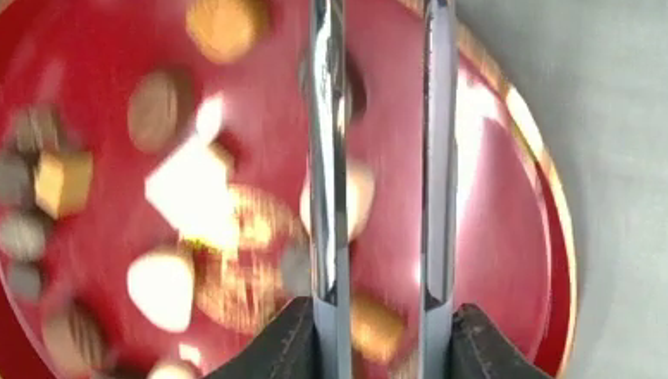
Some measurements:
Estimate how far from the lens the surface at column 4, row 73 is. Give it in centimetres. 35.5 cm
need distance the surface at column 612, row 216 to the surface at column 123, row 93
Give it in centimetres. 22.0 cm
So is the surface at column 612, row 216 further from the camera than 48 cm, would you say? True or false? False
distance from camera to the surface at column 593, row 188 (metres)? 0.300 m
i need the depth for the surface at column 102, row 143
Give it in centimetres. 35.6 cm
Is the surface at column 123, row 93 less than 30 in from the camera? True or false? True
